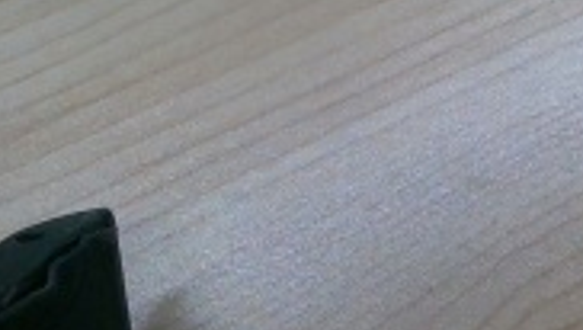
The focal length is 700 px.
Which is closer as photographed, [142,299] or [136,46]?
[142,299]

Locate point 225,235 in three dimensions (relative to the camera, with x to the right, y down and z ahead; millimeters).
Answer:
(-10, 11, 107)

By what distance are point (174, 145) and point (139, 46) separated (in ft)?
0.071

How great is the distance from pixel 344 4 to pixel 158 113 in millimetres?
38

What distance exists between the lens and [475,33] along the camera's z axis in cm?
11.9

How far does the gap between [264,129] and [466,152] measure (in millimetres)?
33

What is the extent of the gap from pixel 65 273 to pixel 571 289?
0.220 ft

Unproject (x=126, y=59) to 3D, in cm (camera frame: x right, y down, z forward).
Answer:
(-2.8, -1.8, 12.6)

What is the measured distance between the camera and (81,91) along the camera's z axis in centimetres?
12.4

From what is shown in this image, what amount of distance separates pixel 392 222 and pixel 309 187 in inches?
0.56

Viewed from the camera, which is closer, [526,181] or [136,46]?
[526,181]

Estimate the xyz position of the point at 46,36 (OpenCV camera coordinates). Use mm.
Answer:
(-42, -22, 130)

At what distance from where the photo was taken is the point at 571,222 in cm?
10.1

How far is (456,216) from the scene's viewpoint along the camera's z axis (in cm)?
10.4

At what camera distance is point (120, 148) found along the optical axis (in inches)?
4.61

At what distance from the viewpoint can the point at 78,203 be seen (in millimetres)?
113

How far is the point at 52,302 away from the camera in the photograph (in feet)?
0.249

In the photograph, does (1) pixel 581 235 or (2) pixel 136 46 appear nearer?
(1) pixel 581 235

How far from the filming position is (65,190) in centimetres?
11.5

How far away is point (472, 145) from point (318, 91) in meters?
0.027

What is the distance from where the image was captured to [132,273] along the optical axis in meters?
0.107
